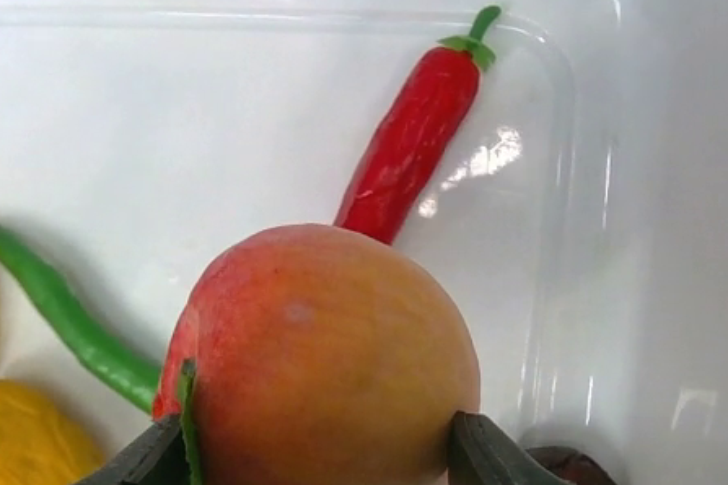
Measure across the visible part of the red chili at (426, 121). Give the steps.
Actual size ≈ 2.5 cm
Edges: (393, 102), (452, 136)
Size in pixels = √((452 − 393)² + (136 − 102)²) = 68 px
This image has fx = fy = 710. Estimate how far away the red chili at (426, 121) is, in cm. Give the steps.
Depth = focal length × actual size / size in pixels = 710 × 2.5 / 68 = 26.1 cm
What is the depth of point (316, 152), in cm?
27.9
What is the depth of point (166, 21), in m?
0.279
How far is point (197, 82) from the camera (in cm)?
28.2
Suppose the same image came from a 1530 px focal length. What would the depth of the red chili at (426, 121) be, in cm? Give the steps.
Depth = focal length × actual size / size in pixels = 1530 × 2.5 / 68 = 56.2 cm
